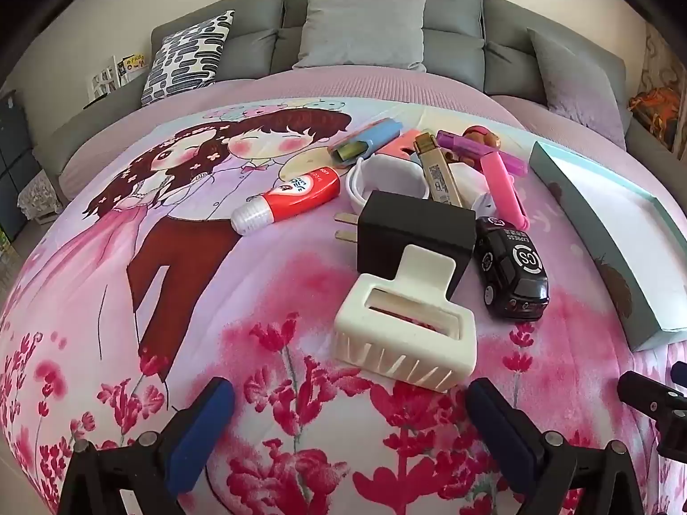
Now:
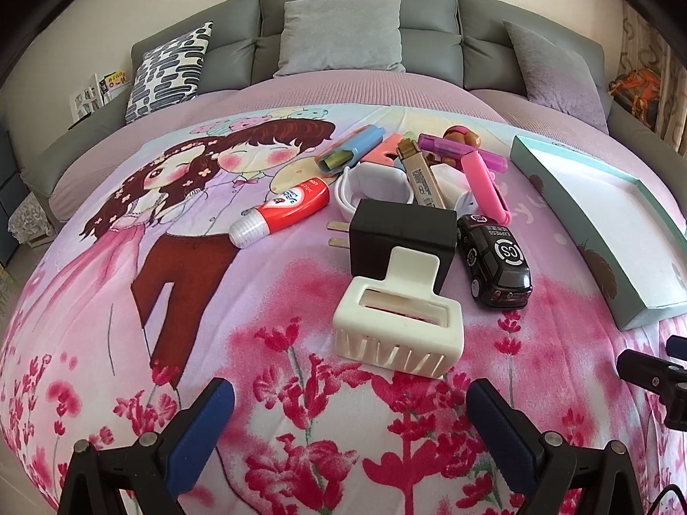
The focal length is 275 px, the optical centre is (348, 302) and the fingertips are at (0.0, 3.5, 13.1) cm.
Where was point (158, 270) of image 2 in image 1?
[155, 253]
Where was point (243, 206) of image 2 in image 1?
[249, 192]
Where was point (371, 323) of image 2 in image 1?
[376, 328]
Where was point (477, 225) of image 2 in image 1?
[495, 229]
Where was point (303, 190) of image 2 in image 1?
[313, 179]
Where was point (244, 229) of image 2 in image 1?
[247, 215]
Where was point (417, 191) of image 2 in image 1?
[433, 187]
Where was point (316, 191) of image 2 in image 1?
[326, 180]
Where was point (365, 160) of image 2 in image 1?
[380, 152]
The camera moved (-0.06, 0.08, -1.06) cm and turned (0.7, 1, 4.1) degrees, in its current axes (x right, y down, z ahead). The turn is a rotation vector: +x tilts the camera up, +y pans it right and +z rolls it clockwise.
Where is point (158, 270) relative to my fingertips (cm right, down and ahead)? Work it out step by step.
In image 1: (155, 253)
Lens distortion: too large to triangulate
Depth ≈ 15.9 cm
Right of the camera ≈ -13.4 cm
Down from the camera ≈ -2.3 cm
From the fingertips = (right, down, depth) − fingertips = (-13.4, -2.3, 15.9) − (0.0, 3.5, 13.1) = (-13.4, -5.8, 2.8) cm
Between the fingers? no
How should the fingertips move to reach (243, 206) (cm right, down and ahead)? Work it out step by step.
In image 1: (249, 192)
Lens distortion: too large to triangulate
Depth ≈ 19.8 cm
Right of the camera ≈ -8.3 cm
Down from the camera ≈ -7.7 cm
From the fingertips = (right, down, depth) − fingertips = (-8.3, -7.7, 19.8) − (0.0, 3.5, 13.1) = (-8.3, -11.2, 6.7) cm
Between the fingers? no
